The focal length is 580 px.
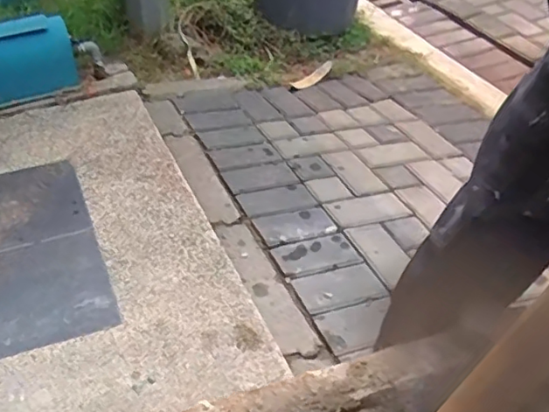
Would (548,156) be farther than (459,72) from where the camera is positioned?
No

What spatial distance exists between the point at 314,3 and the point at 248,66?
0.386 meters

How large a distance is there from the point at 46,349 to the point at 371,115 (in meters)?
1.239

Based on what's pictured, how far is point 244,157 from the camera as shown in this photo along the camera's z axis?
5.167ft

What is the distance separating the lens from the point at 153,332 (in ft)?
3.499

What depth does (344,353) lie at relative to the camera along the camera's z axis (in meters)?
1.066

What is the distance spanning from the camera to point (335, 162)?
5.213ft

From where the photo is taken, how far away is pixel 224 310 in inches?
44.39

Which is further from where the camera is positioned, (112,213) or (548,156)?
(112,213)

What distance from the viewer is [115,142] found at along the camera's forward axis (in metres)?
1.600

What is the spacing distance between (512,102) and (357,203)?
2.807ft

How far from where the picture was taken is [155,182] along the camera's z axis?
1449mm

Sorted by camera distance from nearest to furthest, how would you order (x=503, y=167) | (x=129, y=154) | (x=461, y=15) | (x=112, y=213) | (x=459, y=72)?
(x=503, y=167) < (x=112, y=213) < (x=129, y=154) < (x=459, y=72) < (x=461, y=15)

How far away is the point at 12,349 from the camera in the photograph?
1018 mm

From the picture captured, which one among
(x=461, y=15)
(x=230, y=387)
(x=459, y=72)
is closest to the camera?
(x=230, y=387)

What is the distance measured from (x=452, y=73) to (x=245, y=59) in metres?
0.720

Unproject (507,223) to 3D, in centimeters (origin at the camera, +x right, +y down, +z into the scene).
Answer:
(22.7, 1.9, 60.3)

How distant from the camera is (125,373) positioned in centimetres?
99.1

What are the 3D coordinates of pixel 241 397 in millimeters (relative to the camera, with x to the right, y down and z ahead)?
(-34, 203, 597)

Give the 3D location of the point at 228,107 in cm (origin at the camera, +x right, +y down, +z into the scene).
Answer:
(-14.6, -30.2, 182.1)

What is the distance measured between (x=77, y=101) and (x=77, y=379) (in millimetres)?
1053

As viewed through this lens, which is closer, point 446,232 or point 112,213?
point 446,232

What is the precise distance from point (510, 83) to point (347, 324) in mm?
1498
